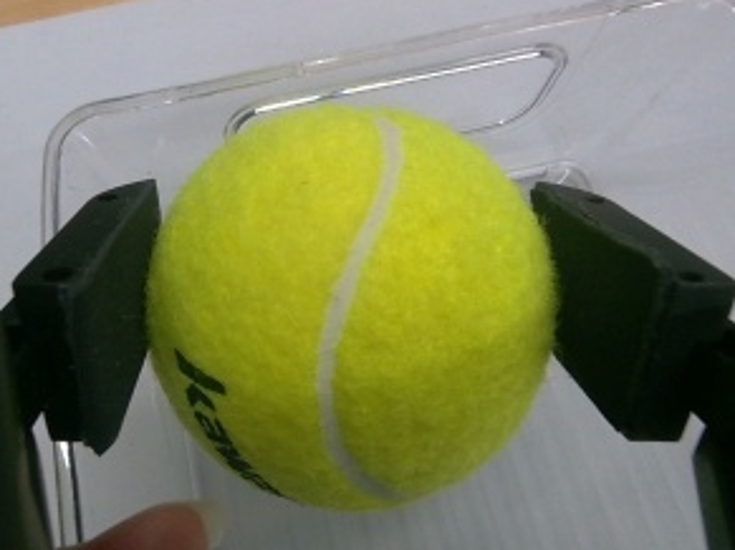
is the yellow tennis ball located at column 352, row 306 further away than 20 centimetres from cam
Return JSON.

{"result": false}

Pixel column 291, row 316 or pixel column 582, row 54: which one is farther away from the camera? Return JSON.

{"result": "pixel column 582, row 54"}

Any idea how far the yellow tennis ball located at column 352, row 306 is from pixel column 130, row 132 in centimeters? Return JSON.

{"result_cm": 7.8}

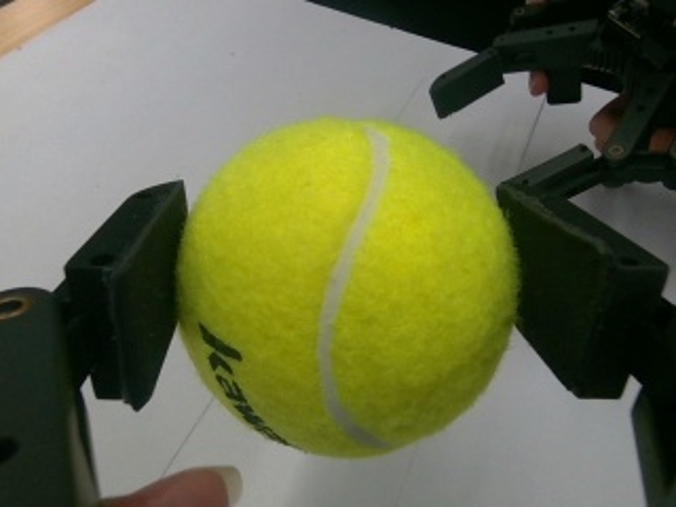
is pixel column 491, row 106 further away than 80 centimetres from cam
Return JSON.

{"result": false}

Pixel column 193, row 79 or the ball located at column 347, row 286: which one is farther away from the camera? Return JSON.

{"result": "pixel column 193, row 79"}

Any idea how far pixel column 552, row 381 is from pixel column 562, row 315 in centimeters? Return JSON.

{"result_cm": 17.0}

